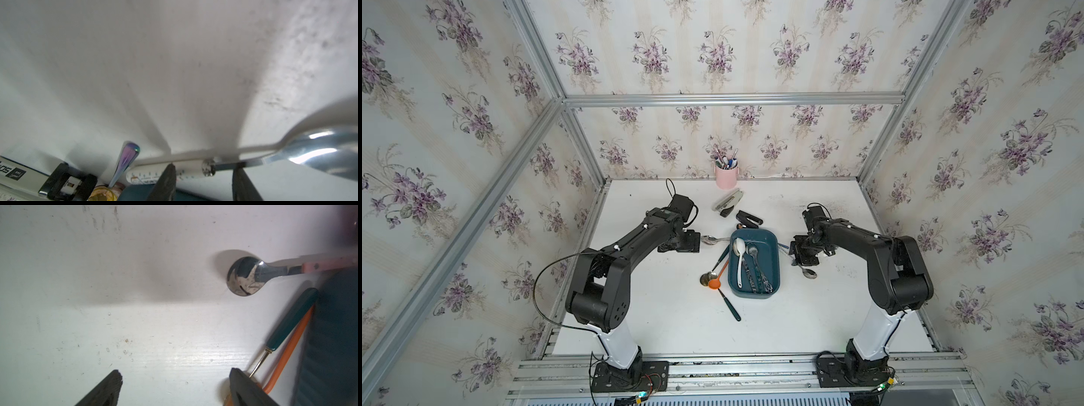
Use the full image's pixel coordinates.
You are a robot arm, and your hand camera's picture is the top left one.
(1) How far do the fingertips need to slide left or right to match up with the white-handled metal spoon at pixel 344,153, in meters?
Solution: With respect to the gripper tips, the lateral displacement of the white-handled metal spoon at pixel 344,153 is 0.058 m to the right.
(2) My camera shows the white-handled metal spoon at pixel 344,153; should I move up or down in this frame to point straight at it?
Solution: To point right at the white-handled metal spoon at pixel 344,153, the image-frame shift for the gripper is up.
